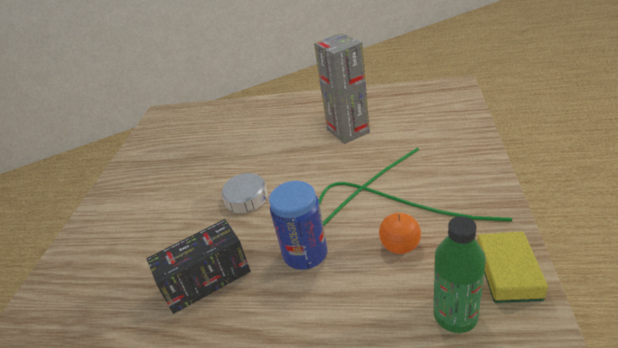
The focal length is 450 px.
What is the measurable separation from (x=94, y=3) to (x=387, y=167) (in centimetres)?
237.9

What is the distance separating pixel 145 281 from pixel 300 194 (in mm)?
312

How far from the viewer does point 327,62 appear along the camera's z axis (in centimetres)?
86.4

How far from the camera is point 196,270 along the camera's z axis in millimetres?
660

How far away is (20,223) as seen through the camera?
2.378m

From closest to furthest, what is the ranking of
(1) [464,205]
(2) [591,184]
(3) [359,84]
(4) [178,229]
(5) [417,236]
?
(5) [417,236] < (1) [464,205] < (4) [178,229] < (3) [359,84] < (2) [591,184]

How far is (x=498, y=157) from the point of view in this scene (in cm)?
84.9

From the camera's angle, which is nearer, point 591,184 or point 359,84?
point 359,84

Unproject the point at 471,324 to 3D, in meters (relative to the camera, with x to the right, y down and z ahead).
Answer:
(0.209, 0.193, 0.585)

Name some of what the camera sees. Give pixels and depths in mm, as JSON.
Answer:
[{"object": "sponge", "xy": [512, 268], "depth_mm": 618}, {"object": "jar", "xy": [298, 224], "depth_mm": 642}, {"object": "box", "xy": [199, 265], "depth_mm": 658}]

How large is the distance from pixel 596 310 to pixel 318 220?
1.337 meters

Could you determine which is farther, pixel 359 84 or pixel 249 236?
pixel 359 84

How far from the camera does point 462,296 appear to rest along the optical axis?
1.781ft

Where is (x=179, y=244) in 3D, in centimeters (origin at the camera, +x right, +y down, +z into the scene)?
(-20.0, 11.0, 68.7)

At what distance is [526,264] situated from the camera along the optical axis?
62.0cm

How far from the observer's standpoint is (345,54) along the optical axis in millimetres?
843

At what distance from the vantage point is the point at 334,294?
0.666m

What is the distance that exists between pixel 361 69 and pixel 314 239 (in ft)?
1.245
